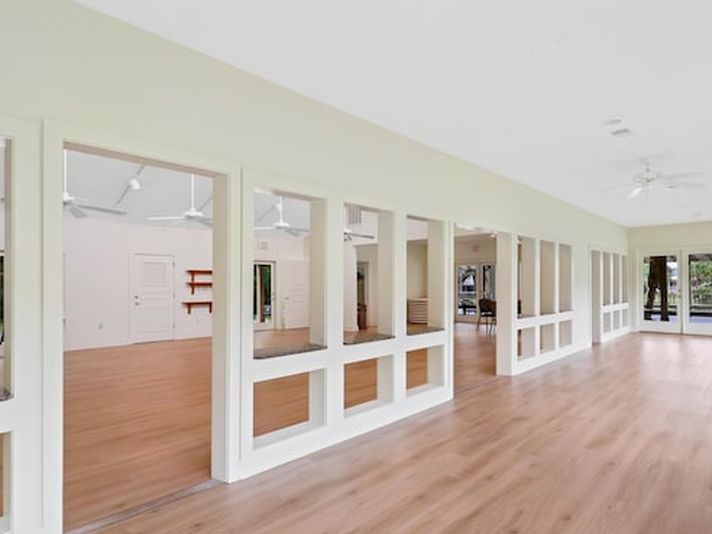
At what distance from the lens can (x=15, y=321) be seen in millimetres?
2295

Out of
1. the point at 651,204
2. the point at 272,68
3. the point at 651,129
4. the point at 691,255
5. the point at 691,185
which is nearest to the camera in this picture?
the point at 272,68

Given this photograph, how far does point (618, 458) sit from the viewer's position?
3.56 m

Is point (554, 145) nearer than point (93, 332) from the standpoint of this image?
Yes

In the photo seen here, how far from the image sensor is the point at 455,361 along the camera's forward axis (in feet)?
25.5

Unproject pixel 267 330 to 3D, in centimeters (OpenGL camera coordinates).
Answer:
(-240, -172, -1303)

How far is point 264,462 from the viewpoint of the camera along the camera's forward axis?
3.35m

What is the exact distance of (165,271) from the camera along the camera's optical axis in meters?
10.9

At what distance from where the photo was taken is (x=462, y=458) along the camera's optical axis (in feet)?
11.7

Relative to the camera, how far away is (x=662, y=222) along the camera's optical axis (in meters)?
11.3

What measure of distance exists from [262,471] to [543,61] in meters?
3.35

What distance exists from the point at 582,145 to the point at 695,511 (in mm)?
3646

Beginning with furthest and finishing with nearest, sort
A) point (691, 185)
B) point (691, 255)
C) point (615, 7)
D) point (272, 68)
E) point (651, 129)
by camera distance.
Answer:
point (691, 255) > point (691, 185) > point (651, 129) > point (272, 68) > point (615, 7)

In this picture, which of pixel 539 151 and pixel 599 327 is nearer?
pixel 539 151

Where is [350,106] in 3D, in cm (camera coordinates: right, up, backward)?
(-4, 131, -396)

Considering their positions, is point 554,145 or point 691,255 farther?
point 691,255

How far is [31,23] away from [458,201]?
4.19 meters

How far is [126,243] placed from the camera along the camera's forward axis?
10254 millimetres

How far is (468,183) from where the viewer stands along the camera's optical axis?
18.8 feet

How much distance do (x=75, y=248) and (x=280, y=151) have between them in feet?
25.2

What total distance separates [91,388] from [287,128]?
14.5ft

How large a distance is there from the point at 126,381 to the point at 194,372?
90 centimetres

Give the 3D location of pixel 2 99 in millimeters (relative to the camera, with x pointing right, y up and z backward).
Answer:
(-1661, 787, -2301)
